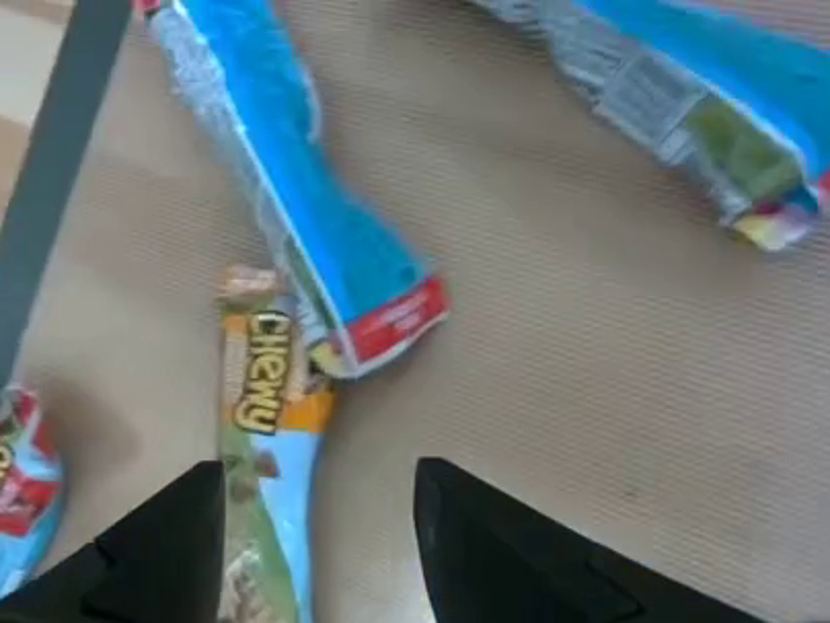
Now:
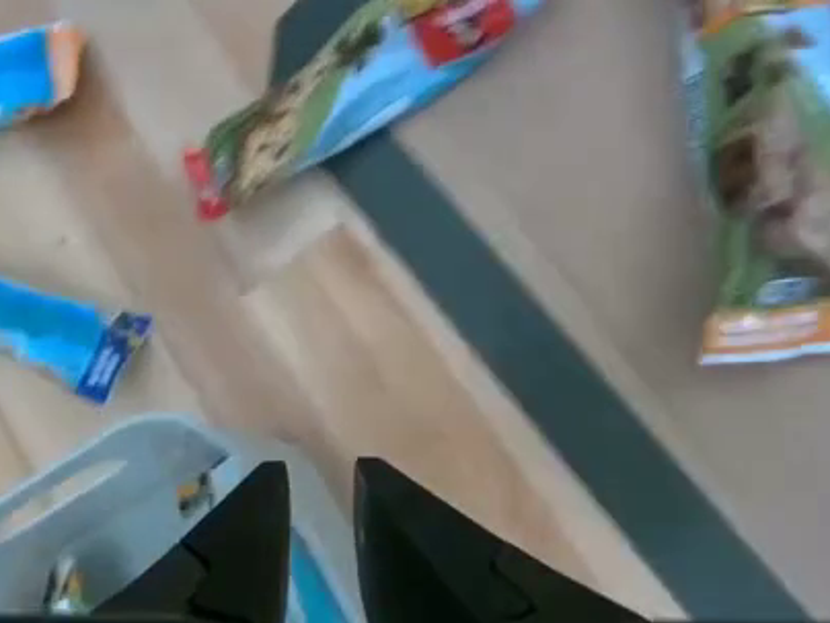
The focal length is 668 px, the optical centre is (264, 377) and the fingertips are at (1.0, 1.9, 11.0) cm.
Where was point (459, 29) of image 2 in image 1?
[15, 509]
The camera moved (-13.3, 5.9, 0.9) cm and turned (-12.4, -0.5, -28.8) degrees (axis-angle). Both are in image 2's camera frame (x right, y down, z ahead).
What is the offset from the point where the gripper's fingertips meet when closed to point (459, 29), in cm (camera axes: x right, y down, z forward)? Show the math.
In image 1: (15, 509)
Lens distortion: small
Corrected for the turn = (15, 509) rotated by (12.4, 0.5, 28.8) degrees = (24, 235)
Disparity in x = 24 − 459 = -435 px
Pixels from centre = 24 − 264 = -240 px
Depth = (focal length × move right − pixels from centre × move ahead) / disparity = (668 × (-13.3) − (-240) × 0.9) / (-435) = (-8884.4 − (-216)) / (-435) = -8668.4 / (-435) = 19.9 cm
Right of the camera ≈ 5.9 cm
Down from the camera ≈ -10.5 cm
From the fingertips = (right, down, depth) − fingertips = (5.9, -10.5, 19.9) − (1.0, 1.9, 11.0) = (4.9, -12.4, 8.9) cm
Would closing now pinch that exact spot? no
